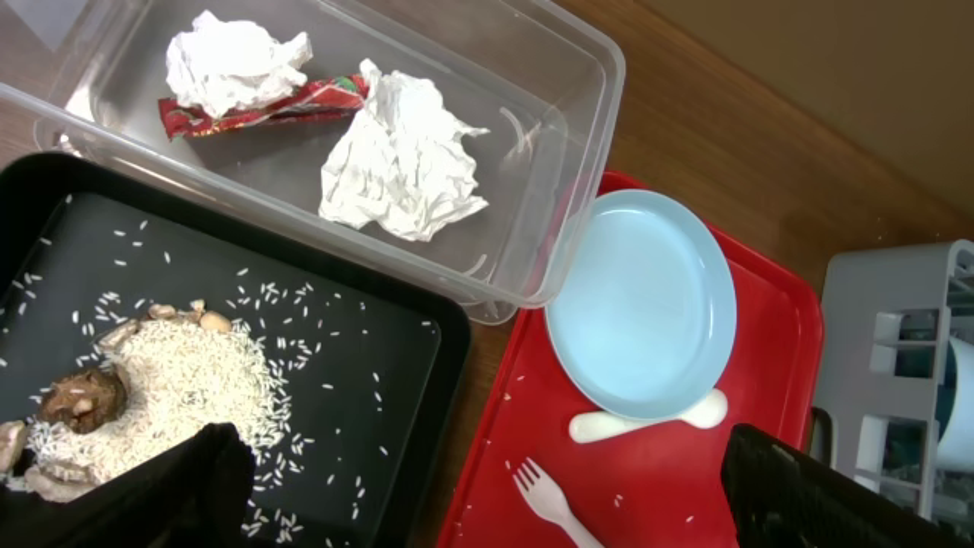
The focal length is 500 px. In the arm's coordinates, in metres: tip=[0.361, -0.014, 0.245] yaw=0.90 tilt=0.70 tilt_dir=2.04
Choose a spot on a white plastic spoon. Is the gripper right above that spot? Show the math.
White plastic spoon: pixel (597, 425)
Spot straight below the gripper: (359, 383)
Gap right in the image ≈ 0.179 m
Gap up in the image ≈ -0.031 m
Image right, in the arm's axes = (cos(yaw), sin(yaw)) = (cos(0.90), sin(0.90)) = (0.622, 0.783)
Image up, in the arm's axes = (-sin(yaw), cos(yaw)) = (-0.783, 0.622)
Move = gap right × image right + gap up × image up = 0.179 × (0.622, 0.783) + (-0.031) × (-0.783, 0.622) = (0.136, 0.121) m
Goal = tip + move = (0.361, -0.014) + (0.136, 0.121) = (0.497, 0.107) m
Length of the move = √(0.136² + 0.121²) = 0.182 m
Lined up (within 0.02 m)? 0.182 ≥ 0.02, so no
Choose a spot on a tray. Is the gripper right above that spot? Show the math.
Tray: pixel (636, 478)
Spot straight below the gripper: (359, 383)
Gap right in the image ≈ 0.221 m
Gap up in the image ≈ -0.075 m
Image right, in the arm's axes = (cos(yaw), sin(yaw)) = (cos(0.90), sin(0.90)) = (0.622, 0.783)
Image up, in the arm's axes = (-sin(yaw), cos(yaw)) = (-0.783, 0.622)
Move = gap right × image right + gap up × image up = 0.221 × (0.622, 0.783) + (-0.075) × (-0.783, 0.622) = (0.196, 0.126) m
Goal = tip + move = (0.361, -0.014) + (0.196, 0.126) = (0.557, 0.112) m
Length of the move = √(0.196² + 0.126²) = 0.233 m
Lined up (within 0.02 m)? 0.233 ≥ 0.02, so no
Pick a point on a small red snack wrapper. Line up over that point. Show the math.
Small red snack wrapper: pixel (326, 99)
Spot straight below the gripper: (359, 383)
Gap right in the image ≈ -0.035 m
Gap up in the image ≈ 0.184 m
Image right, in the arm's axes = (cos(yaw), sin(yaw)) = (cos(0.90), sin(0.90)) = (0.622, 0.783)
Image up, in the arm's axes = (-sin(yaw), cos(yaw)) = (-0.783, 0.622)
Move = gap right × image right + gap up × image up = -0.035 × (0.622, 0.783) + 0.184 × (-0.783, 0.622) = (-0.166, 0.087) m
Goal = tip + move = (0.361, -0.014) + (-0.166, 0.087) = (0.195, 0.073) m
Length of the move = √((-0.166)² + 0.087²) = 0.187 m
Lined up to begin with (within 0.02 m)? 0.187 ≥ 0.02, so no
